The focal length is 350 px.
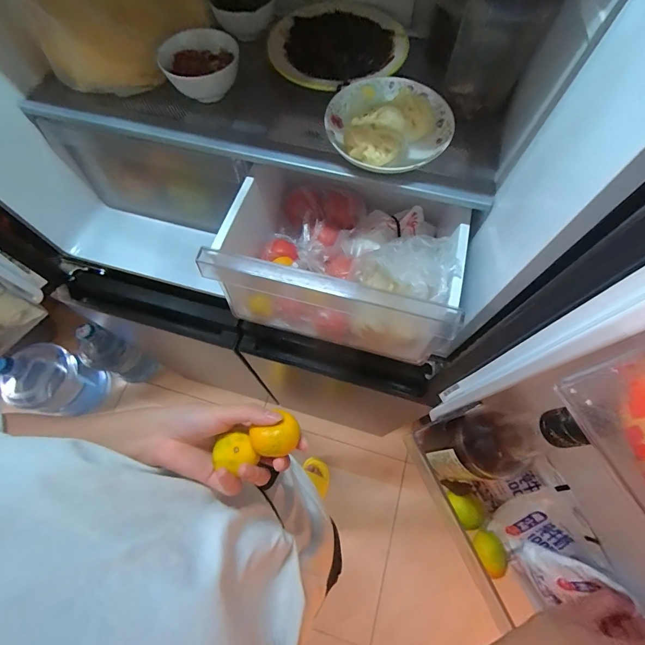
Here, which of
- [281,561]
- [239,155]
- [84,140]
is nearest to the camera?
[281,561]

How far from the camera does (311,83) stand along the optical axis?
499 millimetres

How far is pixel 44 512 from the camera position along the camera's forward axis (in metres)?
0.21

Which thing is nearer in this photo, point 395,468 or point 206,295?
point 206,295

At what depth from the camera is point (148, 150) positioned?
0.55 m

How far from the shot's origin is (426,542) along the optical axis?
1244 millimetres

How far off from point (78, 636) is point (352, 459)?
1256 mm

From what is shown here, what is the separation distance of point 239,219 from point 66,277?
41.5 cm

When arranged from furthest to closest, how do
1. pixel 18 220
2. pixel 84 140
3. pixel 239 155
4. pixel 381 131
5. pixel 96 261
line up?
pixel 96 261 > pixel 18 220 > pixel 84 140 > pixel 239 155 > pixel 381 131

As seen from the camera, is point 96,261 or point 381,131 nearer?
point 381,131

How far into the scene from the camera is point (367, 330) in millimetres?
537

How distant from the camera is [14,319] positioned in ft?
1.95

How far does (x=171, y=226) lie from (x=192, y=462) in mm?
545

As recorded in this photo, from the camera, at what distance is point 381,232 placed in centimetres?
59.9

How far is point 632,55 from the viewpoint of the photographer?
245 mm

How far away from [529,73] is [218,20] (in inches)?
17.90

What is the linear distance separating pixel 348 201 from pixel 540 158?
1.062 feet

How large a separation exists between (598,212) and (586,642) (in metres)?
0.38

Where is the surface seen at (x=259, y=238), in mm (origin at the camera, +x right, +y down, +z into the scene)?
(-120, -159, 661)

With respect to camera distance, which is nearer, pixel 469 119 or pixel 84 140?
pixel 469 119

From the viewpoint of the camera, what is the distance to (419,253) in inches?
19.73

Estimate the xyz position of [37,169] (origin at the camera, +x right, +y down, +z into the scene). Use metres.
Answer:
(-0.499, -0.268, 0.608)

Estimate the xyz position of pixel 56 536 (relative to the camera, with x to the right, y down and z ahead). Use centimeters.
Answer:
(-15.9, 12.8, 20.8)
